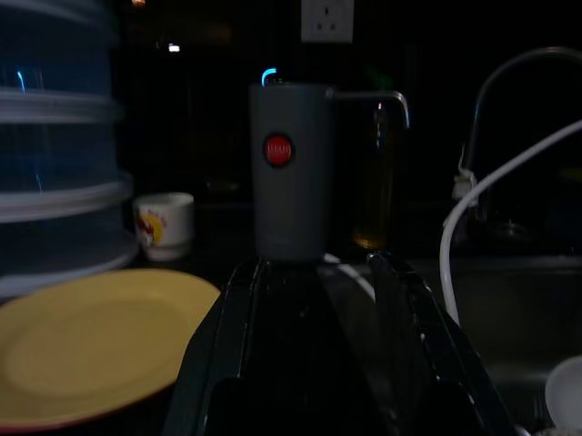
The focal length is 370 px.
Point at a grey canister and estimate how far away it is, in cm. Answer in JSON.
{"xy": [292, 113], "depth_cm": 46.6}
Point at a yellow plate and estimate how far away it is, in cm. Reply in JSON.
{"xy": [94, 344], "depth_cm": 32.8}
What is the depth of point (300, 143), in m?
0.475
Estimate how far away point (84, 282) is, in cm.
40.8
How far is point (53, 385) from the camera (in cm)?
27.7
